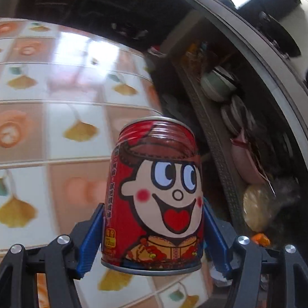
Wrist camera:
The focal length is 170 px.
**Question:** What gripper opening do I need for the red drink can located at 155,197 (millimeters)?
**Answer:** 60 millimeters

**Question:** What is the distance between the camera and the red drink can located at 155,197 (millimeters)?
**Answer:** 90 millimeters

